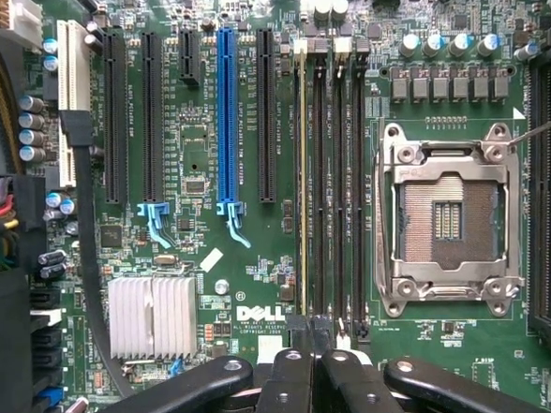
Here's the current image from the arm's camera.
- the point at (532, 295) range from camera: 191 millimetres
- distance from camera to the point at (513, 193): 191 millimetres
- the point at (471, 140) depth estimate: 193 millimetres
- depth to the point at (213, 190): 201 millimetres
- the point at (192, 77) depth from viewpoint: 191 millimetres
- the point at (33, 124) camera range: 200 millimetres
- estimated 3D distance, the point at (192, 77) to the point at (532, 295): 213 millimetres
- depth at the point at (17, 277): 178 millimetres
